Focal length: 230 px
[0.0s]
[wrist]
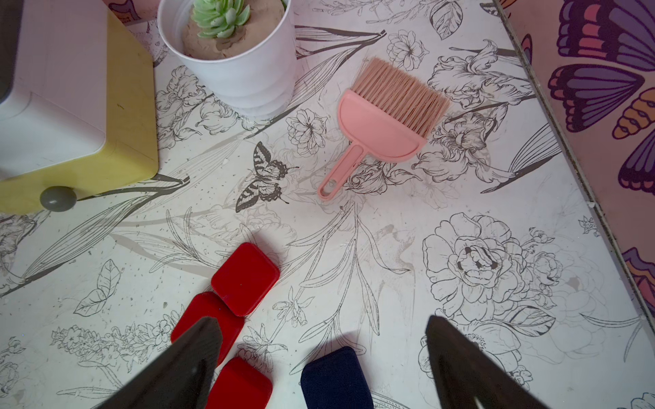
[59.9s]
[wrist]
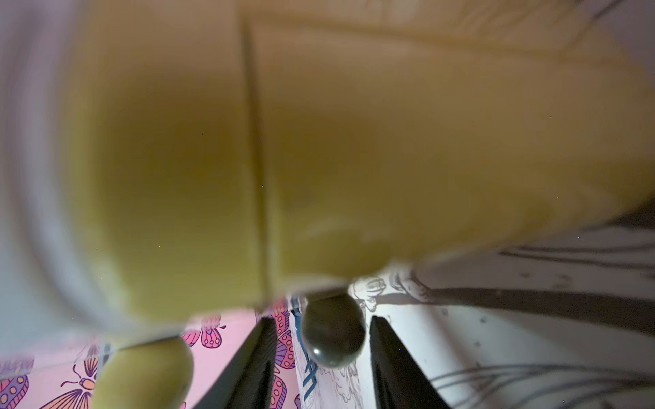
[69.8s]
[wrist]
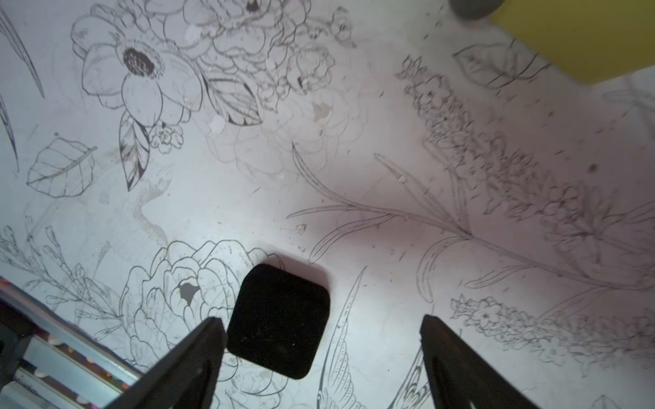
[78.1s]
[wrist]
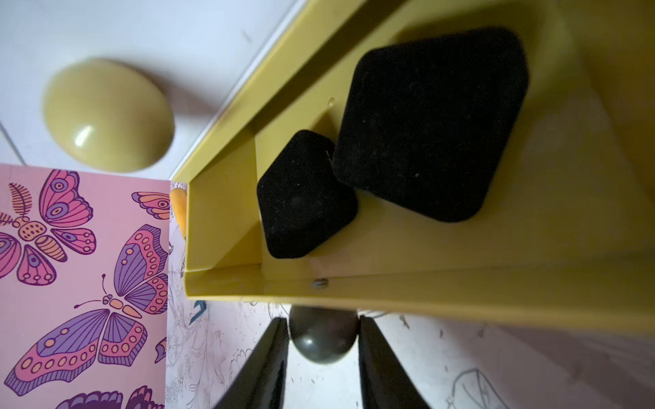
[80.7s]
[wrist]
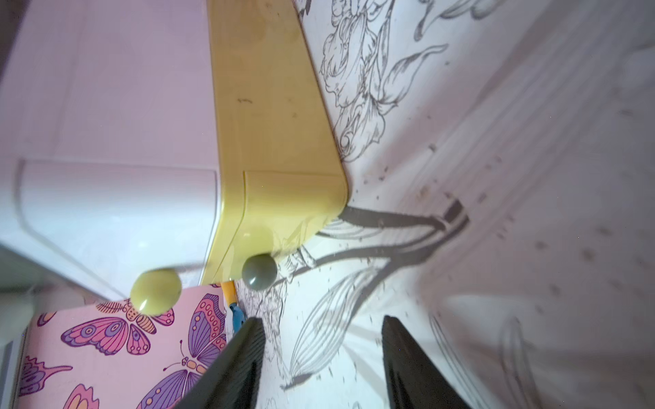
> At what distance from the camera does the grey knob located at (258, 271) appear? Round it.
18 centimetres
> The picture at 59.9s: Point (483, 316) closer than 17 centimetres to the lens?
yes
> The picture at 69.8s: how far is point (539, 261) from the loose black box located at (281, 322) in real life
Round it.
18 centimetres
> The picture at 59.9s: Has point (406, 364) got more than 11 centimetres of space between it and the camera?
no
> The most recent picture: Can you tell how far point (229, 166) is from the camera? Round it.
11 centimetres
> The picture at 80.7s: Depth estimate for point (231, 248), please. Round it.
15 centimetres
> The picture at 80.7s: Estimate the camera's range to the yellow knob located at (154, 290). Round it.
15 centimetres
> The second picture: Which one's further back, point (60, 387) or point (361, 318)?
point (60, 387)
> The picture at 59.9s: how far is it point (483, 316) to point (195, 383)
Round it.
68 centimetres
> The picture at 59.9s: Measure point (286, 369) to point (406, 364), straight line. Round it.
63 centimetres
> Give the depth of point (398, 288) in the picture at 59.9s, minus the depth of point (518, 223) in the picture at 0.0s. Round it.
-15 centimetres
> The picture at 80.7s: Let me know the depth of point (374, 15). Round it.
13 centimetres
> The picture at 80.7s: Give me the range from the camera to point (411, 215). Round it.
11 centimetres
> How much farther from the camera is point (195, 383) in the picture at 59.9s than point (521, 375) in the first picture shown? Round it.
30 centimetres
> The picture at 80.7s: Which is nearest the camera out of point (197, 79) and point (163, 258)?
point (197, 79)
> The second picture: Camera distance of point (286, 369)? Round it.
58 centimetres
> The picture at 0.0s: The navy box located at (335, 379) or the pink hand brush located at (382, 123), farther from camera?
the pink hand brush
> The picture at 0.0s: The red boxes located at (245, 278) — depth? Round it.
25 centimetres
